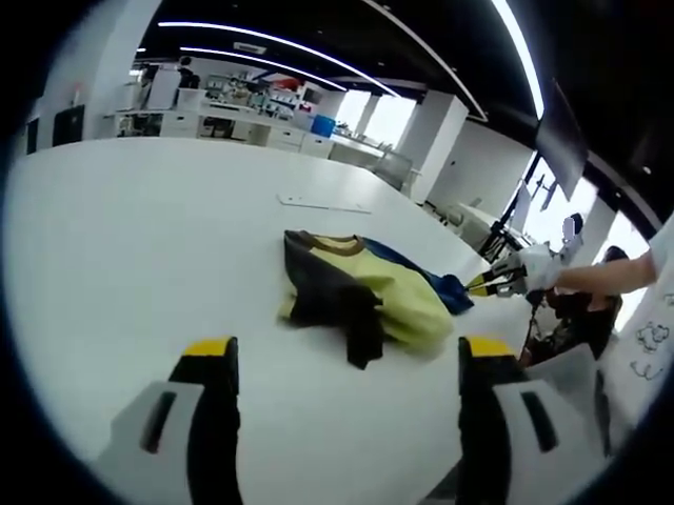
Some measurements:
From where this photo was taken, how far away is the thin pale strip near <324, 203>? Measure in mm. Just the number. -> 602
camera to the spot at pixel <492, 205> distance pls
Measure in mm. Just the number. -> 4185
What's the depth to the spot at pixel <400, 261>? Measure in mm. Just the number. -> 465
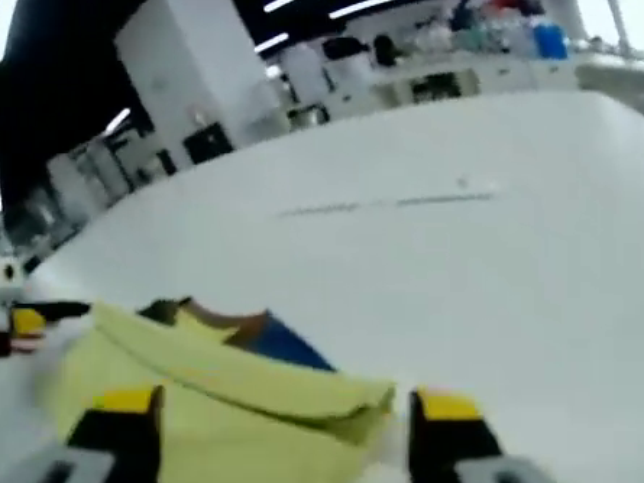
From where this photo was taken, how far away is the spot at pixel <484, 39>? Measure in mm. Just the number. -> 4073
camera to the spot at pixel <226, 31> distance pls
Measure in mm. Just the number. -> 2508
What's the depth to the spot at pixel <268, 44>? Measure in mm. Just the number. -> 5231
